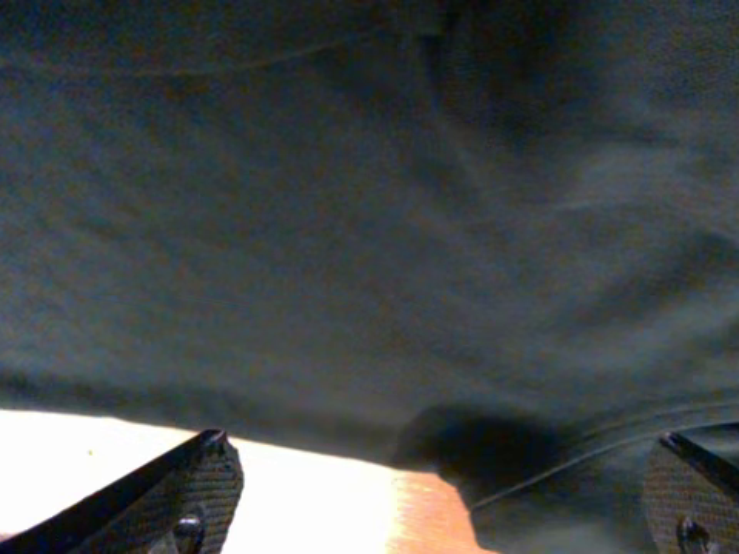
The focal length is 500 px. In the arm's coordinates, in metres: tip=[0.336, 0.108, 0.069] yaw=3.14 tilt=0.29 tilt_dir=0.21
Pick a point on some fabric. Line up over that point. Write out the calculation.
Fabric: pixel (471, 239)
Spot straight below the gripper: (512, 271)
Offset right in the image ≈ -0.014 m
Offset up in the image ≈ 0.010 m
Image right, in the arm's axes = (cos(yaw), sin(yaw)) = (cos(3.14), sin(3.14)) = (-1.000, 0.002)
Image up, in the arm's axes = (-sin(yaw), cos(yaw)) = (-0.002, -1.000)
Move = offset right × image right + offset up × image up = -0.014 × (-1.000, 0.002) + 0.010 × (-0.002, -1.000) = (0.014, -0.010) m
Goal = tip + move = (0.336, 0.108) + (0.014, -0.010) = (0.350, 0.098) m
Distance to move = √(0.014² + (-0.010)²) = 0.017 m
Lined up to begin with (within 0.02 m)? 0.017 < 0.02, so yes
